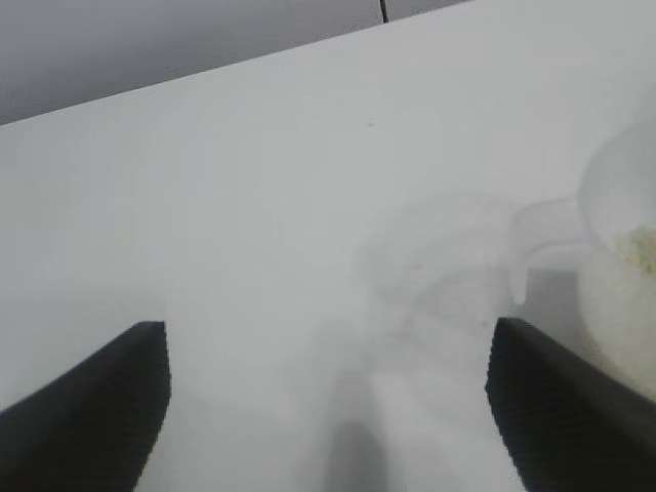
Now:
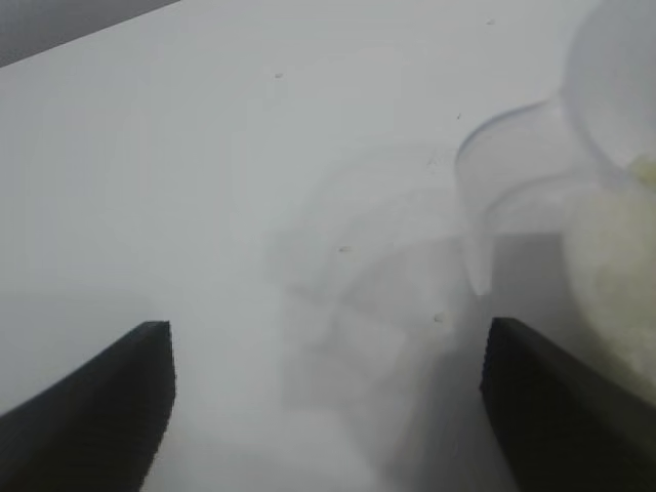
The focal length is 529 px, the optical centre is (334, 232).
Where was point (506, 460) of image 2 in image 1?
on the gripper
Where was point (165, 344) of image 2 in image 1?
on the gripper
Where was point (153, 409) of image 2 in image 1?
on the gripper
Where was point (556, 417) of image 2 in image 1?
on the gripper
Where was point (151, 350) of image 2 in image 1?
on the gripper
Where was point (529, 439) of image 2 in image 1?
on the gripper
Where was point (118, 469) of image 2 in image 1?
on the gripper
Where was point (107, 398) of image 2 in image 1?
on the gripper
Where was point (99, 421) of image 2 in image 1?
on the gripper
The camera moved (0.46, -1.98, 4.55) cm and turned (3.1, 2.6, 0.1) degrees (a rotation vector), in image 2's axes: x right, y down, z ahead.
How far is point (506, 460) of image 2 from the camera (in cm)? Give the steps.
In image 1: it moves with the camera, so can't triangulate
Depth by eye: about 11.4 cm
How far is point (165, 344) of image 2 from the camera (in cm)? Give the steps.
In image 1: it moves with the camera, so can't triangulate
Depth by eye: about 11.8 cm
